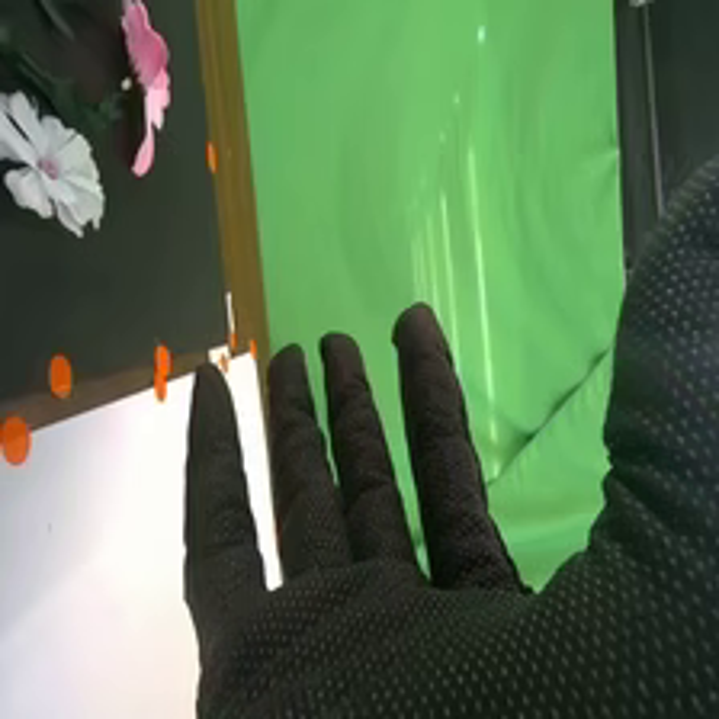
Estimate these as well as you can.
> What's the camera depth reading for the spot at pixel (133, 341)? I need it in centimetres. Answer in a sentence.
The spot at pixel (133, 341) has a depth from the camera of 24.9 cm.
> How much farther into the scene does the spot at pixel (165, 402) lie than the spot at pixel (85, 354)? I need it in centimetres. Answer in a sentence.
Compared with the spot at pixel (85, 354), the spot at pixel (165, 402) is farther from the lens by 7.0 cm.
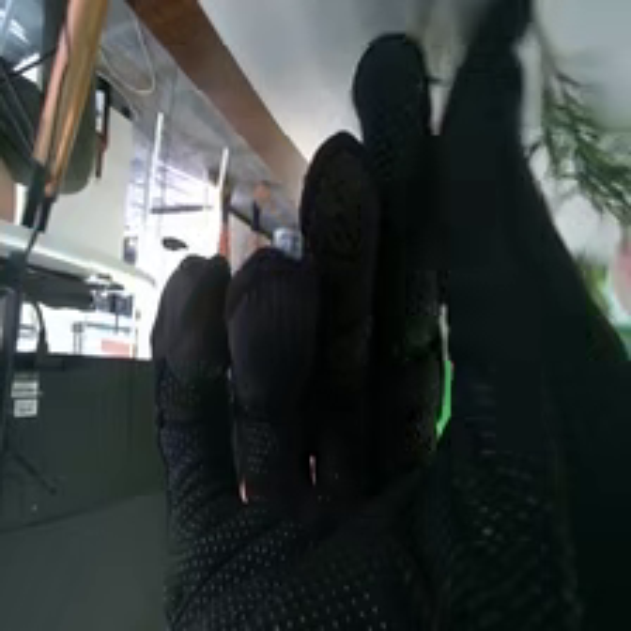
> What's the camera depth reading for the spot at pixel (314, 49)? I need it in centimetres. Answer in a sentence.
The spot at pixel (314, 49) has a depth from the camera of 10.4 cm.
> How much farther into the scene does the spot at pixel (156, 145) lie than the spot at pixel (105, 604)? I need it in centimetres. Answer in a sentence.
Compared with the spot at pixel (105, 604), the spot at pixel (156, 145) is farther from the lens by 150.3 cm.
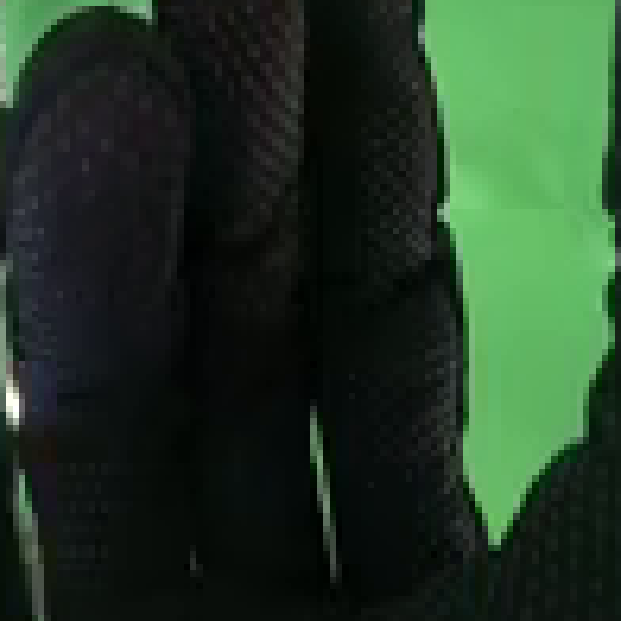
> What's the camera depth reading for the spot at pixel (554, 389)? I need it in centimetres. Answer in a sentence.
The spot at pixel (554, 389) has a depth from the camera of 131.5 cm.
